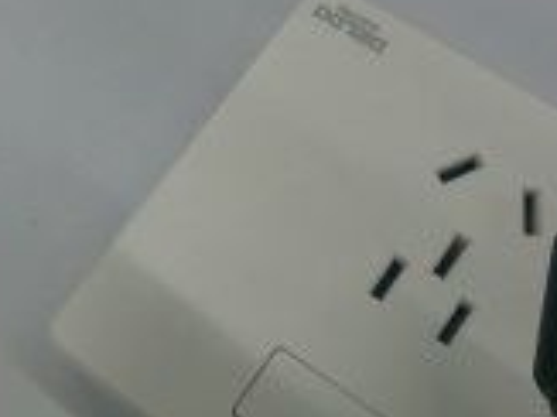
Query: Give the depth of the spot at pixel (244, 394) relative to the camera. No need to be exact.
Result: 5 inches
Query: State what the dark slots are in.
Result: The off-white socket panel
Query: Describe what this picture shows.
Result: A blurry close-up shows a tilted off-white electrical socket panel with dark slots and upside-down lettering, against a plain grey background.
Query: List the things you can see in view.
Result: An off-white socket panel with dark slots, grey lettering and an outlined shape, a dark object at the right edge, and a grey background.
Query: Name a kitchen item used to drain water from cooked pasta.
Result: A colander
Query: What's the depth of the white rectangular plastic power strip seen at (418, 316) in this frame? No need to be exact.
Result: 5 inches
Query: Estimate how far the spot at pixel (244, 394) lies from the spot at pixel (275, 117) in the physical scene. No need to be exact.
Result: 2 inches
